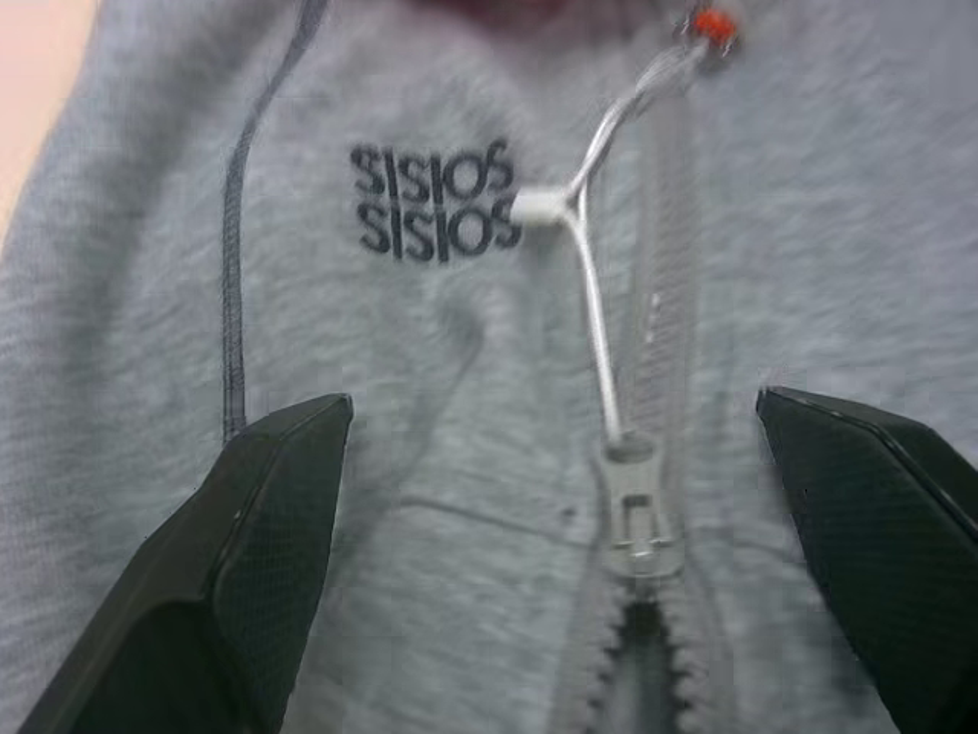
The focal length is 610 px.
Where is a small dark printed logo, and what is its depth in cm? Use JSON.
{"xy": [430, 207], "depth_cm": 12.9}
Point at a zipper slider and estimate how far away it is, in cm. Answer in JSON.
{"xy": [647, 543], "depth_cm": 9.4}
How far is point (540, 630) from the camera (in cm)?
9.1
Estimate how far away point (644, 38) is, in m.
0.139
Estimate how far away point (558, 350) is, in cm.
11.5
